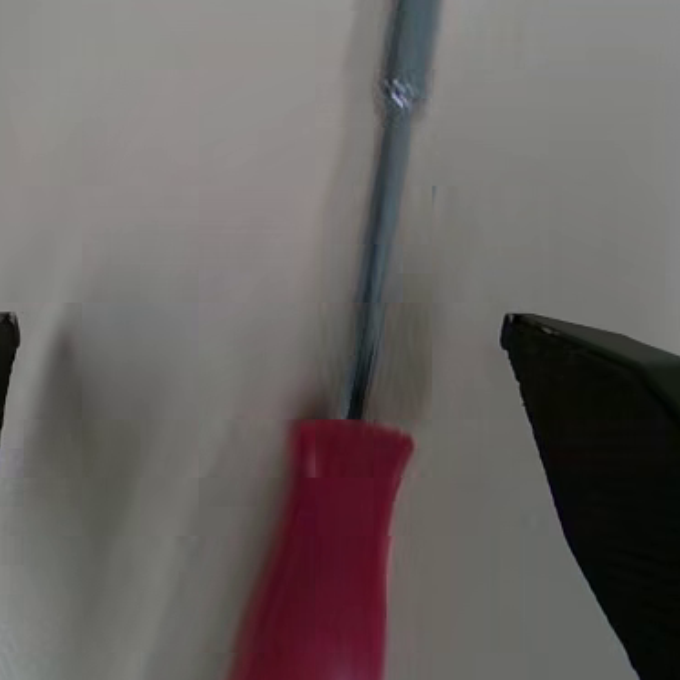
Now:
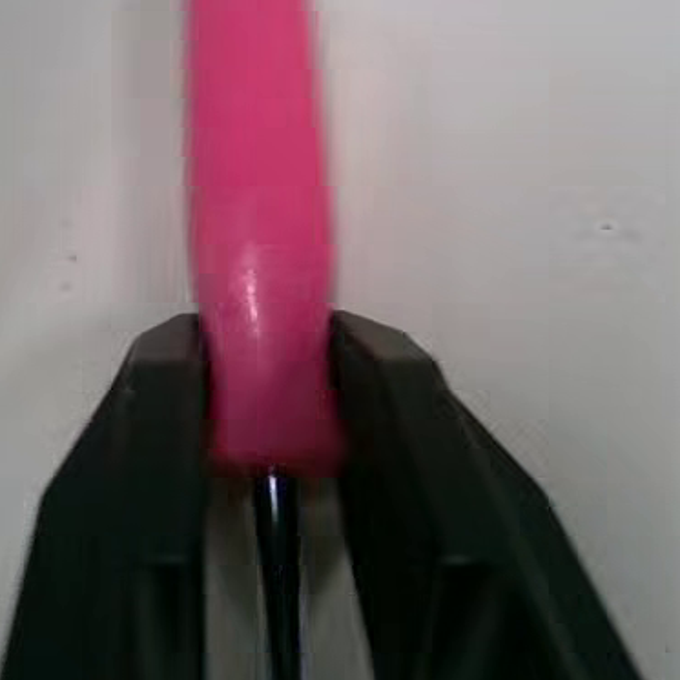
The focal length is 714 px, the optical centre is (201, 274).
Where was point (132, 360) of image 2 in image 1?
on the gripper
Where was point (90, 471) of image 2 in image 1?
on the gripper
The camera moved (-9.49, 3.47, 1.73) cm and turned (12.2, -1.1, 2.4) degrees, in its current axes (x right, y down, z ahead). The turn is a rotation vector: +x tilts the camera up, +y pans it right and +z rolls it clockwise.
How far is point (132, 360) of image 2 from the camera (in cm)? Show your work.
Match in image 1: it moves with the camera, so can't triangulate
Estimated depth: about 7.9 cm
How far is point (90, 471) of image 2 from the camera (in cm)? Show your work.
Match in image 1: it moves with the camera, so can't triangulate
Estimated depth: about 6.8 cm
